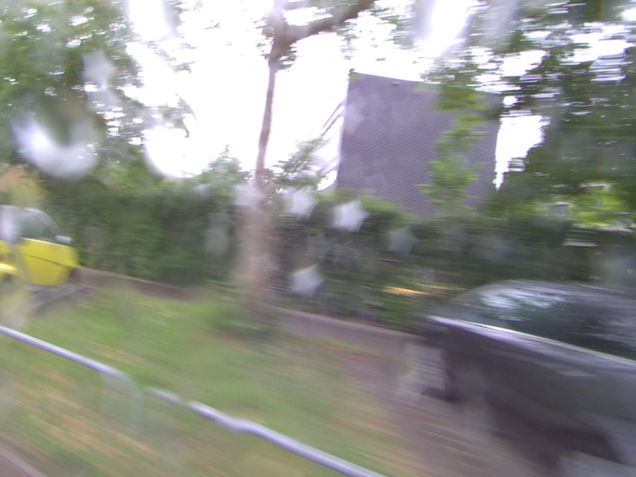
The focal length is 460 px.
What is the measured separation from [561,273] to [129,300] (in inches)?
284

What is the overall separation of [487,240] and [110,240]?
31.0 ft

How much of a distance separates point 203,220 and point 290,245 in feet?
7.81

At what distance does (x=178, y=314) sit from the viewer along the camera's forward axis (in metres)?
7.20

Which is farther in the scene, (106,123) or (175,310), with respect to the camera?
(106,123)

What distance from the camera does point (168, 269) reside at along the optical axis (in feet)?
36.7

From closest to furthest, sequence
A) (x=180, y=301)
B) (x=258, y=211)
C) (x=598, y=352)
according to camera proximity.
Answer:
(x=598, y=352), (x=258, y=211), (x=180, y=301)

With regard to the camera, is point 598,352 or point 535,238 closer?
point 598,352

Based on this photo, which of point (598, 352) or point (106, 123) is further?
point (106, 123)

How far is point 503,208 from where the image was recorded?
9.08 metres

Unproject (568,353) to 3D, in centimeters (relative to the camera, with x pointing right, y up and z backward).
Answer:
(160, -71, -316)

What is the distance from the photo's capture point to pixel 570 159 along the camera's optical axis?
623 centimetres

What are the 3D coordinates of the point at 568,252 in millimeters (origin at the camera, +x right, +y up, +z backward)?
(3899, -215, -7729)

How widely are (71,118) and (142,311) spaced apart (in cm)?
728

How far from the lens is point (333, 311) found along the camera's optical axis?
365 inches

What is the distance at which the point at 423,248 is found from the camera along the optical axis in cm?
872

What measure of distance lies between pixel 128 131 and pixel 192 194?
6506mm

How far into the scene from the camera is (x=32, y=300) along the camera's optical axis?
7.24 meters

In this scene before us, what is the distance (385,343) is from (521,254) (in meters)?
2.63

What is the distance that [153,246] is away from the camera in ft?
37.0

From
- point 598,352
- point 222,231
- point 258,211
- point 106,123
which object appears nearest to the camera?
point 598,352

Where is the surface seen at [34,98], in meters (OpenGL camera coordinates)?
(-6.97, 3.33, -10.83)

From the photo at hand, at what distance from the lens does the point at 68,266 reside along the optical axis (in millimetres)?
7613
